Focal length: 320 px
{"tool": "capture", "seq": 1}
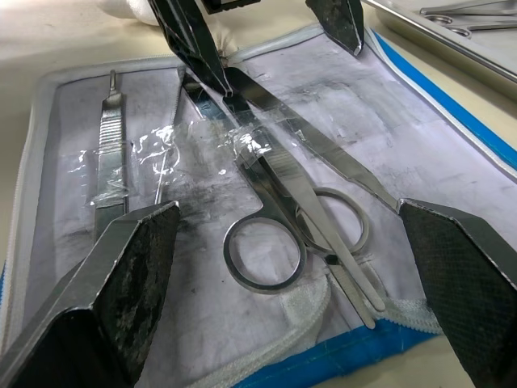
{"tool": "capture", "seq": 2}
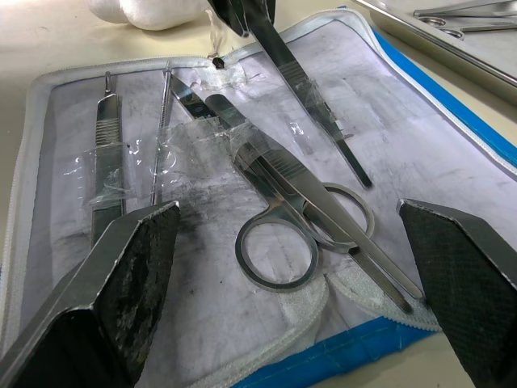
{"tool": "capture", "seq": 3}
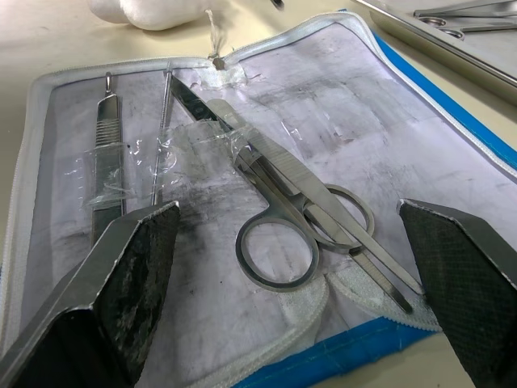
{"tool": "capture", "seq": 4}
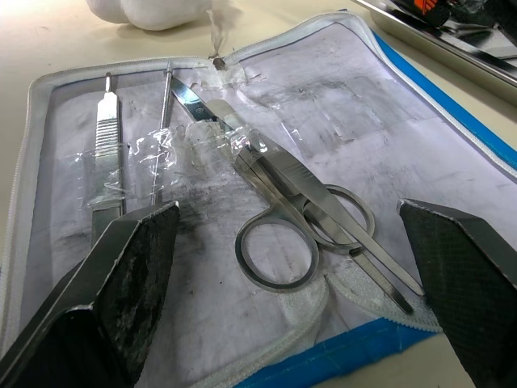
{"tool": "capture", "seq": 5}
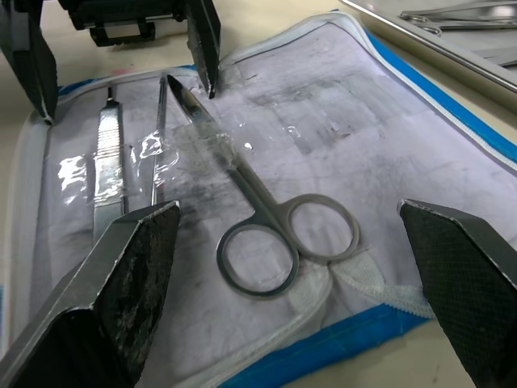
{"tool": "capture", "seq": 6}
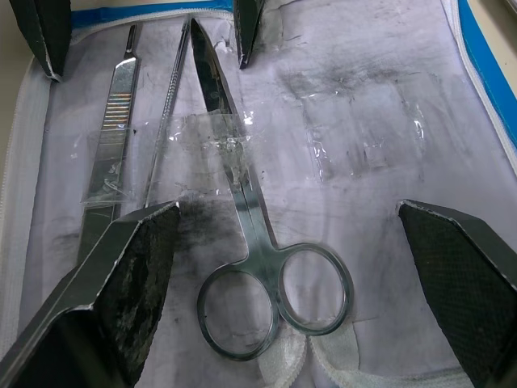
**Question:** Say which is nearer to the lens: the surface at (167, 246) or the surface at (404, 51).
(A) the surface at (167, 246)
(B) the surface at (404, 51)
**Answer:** (A)

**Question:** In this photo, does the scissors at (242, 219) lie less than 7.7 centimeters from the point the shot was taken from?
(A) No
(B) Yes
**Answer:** (A)

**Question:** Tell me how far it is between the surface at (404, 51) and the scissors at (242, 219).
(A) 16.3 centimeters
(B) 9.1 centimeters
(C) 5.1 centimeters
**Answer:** (B)

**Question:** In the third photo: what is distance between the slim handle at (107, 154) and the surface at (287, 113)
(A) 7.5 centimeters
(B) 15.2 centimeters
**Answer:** (A)

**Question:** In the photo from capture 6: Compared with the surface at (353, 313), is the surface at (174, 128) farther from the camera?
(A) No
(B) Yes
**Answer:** (B)

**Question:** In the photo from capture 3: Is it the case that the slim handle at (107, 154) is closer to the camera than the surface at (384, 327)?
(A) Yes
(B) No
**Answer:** (B)

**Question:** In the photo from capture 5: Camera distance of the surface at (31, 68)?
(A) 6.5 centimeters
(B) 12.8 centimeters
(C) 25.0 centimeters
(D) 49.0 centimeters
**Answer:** (B)

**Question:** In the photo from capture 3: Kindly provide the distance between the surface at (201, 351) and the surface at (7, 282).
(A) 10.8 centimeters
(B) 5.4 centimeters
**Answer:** (B)

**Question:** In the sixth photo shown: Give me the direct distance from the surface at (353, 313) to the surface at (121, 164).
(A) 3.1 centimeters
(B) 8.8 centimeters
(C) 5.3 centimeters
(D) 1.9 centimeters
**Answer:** (B)

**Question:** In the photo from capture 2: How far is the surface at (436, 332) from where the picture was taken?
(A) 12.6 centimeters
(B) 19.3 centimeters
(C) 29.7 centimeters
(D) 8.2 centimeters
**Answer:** (D)

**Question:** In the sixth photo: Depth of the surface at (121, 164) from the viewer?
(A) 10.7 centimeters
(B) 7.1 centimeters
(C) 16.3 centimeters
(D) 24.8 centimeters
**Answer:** (A)

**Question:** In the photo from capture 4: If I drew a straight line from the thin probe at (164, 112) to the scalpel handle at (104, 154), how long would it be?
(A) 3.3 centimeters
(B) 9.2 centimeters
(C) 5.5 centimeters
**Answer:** (A)

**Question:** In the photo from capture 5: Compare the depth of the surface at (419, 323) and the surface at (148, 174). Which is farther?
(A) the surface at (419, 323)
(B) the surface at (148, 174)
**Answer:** (B)

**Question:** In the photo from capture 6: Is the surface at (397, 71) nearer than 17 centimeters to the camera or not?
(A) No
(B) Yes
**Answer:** (B)

